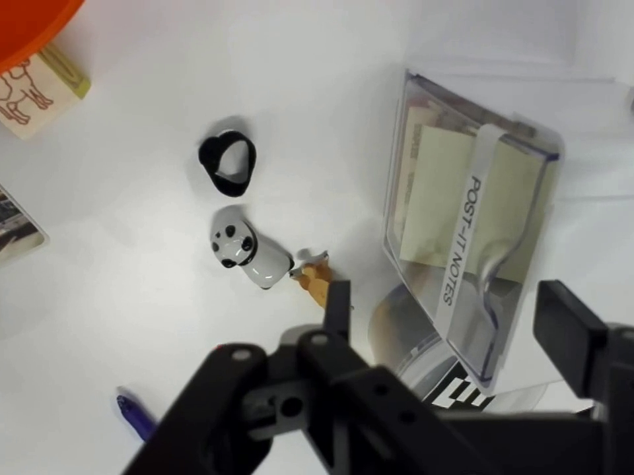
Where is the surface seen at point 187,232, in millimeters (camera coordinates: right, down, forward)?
(-73, -3, 283)

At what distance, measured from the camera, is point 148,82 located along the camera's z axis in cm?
23.7

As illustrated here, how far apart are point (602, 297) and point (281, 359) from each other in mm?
133

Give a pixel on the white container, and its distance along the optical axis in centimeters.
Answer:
(631, 263), 17.3 centimeters

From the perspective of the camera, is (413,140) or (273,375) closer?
(273,375)

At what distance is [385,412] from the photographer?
0.286 feet

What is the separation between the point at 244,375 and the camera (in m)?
0.108

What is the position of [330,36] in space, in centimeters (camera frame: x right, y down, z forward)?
(0.7, -10.1, 24.4)

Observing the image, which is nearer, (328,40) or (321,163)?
(328,40)

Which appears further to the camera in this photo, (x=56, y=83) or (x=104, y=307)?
(x=104, y=307)

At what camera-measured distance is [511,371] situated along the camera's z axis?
0.189m

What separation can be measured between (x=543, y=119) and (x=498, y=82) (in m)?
0.091

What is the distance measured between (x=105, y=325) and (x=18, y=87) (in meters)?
0.151

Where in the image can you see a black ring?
[228, 161]

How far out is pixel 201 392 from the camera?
0.338 ft

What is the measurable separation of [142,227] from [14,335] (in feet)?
0.324

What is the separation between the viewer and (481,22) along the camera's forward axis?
25.8 centimetres

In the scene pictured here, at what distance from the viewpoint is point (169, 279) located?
0.970 feet

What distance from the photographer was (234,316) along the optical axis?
0.322 m
